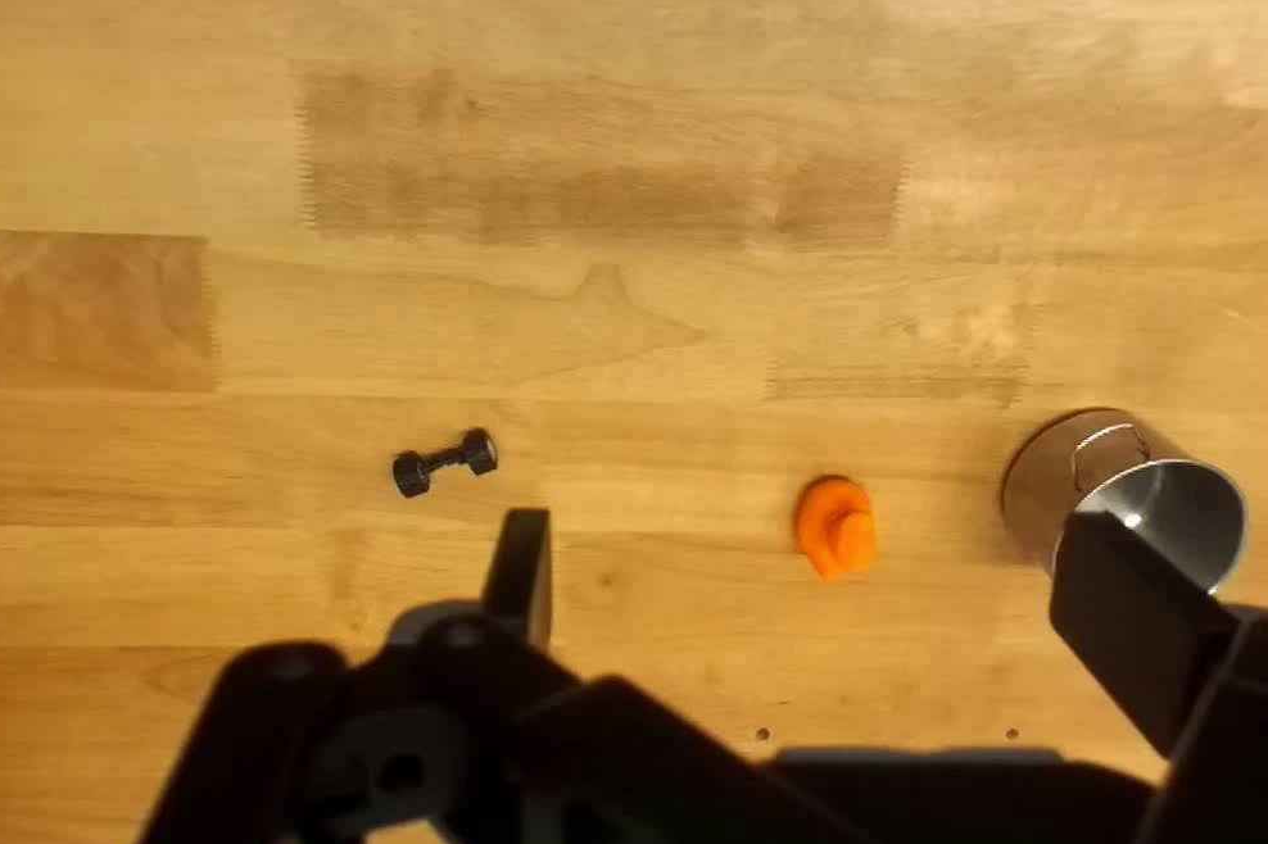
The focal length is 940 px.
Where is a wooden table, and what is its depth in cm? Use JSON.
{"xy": [597, 325], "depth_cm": 45.9}
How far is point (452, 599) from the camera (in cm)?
51.9
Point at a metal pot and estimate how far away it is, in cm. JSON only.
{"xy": [1058, 475], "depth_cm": 47.2}
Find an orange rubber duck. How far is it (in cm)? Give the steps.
Pixel: (836, 529)
Edges: (825, 474), (841, 577)
Span in pixels = √((841 − 825)² + (577 − 474)²) = 104 px
Actual span ≈ 5.4 cm
Depth = focal length × actual span ÷ span in pixels = 940 × 5.4 ÷ 104 = 48.8 cm
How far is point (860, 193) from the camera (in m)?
0.439
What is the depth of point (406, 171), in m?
0.423
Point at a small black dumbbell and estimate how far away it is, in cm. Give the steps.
Pixel: (447, 461)
Edges: (394, 479), (495, 445)
Span in pixels = √((495 − 394)² + (479 − 445)²) = 107 px
Actual span ≈ 5.5 cm
Depth = focal length × actual span ÷ span in pixels = 940 × 5.5 ÷ 107 = 48.3 cm
